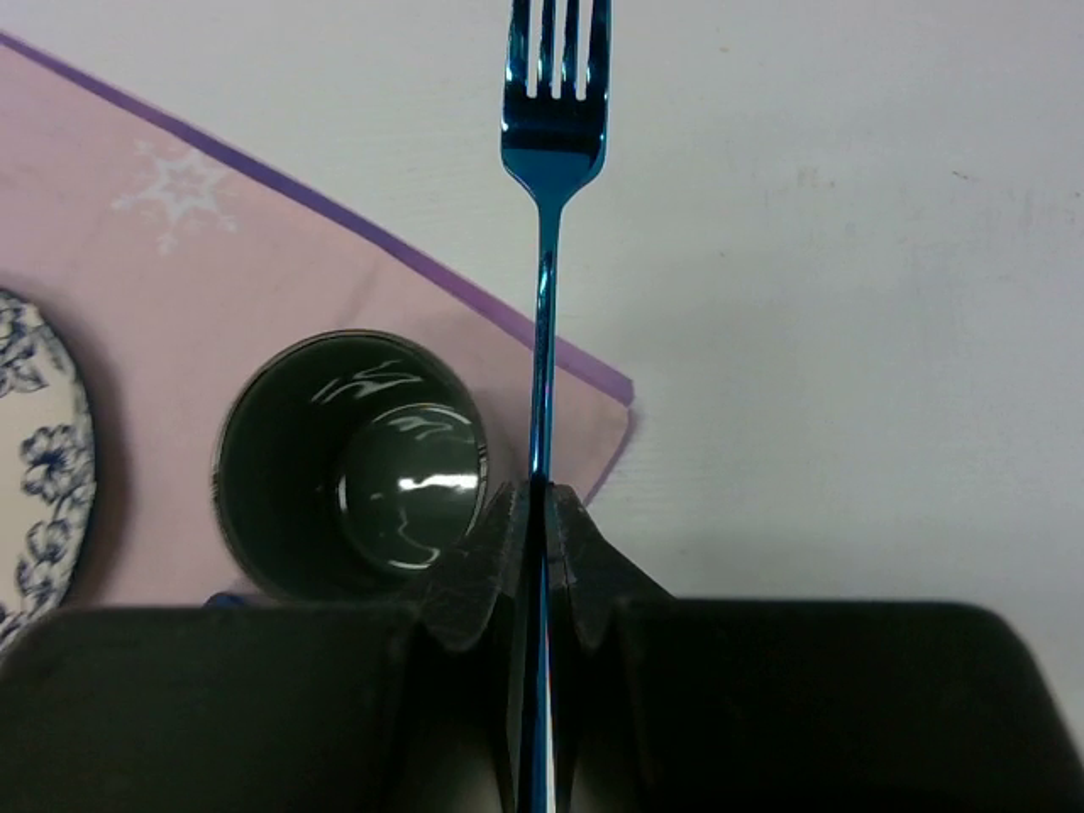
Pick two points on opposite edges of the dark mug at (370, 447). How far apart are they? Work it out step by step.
Physical size ≈ 8.8 cm
Endpoints: (232, 551), (458, 381)
Size in the image = √((458 - 232)² + (551 - 381)²) = 283 px
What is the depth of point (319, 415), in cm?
25.3
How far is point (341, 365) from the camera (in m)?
0.23
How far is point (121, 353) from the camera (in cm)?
31.2
